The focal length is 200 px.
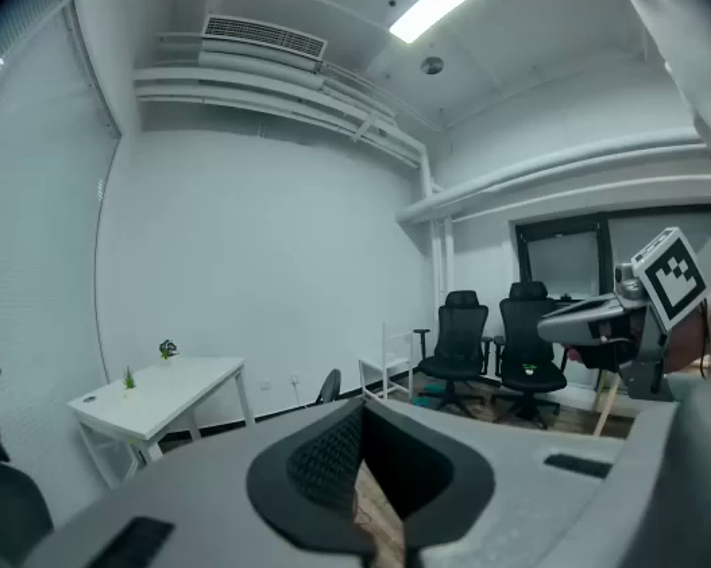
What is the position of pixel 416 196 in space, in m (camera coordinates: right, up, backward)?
(0.857, 1.267, -2.753)

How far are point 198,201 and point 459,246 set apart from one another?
2709 millimetres

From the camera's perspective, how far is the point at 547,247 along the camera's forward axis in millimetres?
1733

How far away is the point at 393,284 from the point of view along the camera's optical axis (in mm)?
2403

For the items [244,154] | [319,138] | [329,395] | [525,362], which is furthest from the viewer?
[319,138]

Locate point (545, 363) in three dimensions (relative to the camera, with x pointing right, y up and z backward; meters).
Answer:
(1.610, -0.643, -1.250)

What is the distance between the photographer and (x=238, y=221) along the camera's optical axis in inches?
61.85

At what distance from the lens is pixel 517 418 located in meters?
1.23

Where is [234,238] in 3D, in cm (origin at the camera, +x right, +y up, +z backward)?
(-100.2, 39.2, -154.7)

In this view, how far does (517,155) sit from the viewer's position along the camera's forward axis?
1.54 m

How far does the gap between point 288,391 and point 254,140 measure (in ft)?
7.85

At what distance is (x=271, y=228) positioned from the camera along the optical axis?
67.63 inches

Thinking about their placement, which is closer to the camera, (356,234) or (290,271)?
(290,271)

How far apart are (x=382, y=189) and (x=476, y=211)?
116.8cm

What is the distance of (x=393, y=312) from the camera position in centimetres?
236.9

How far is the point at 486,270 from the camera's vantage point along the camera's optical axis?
2.03 meters

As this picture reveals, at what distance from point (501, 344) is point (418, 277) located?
4.839ft

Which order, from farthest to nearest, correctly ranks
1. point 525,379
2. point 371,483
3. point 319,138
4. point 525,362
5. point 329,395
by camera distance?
point 319,138 > point 525,362 > point 525,379 > point 371,483 > point 329,395

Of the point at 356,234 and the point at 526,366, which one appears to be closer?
the point at 526,366

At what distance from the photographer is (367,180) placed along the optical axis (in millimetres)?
2328

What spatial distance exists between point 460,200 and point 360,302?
58.18 inches

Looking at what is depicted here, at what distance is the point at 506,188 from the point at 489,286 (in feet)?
3.38

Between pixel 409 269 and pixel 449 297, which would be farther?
pixel 409 269
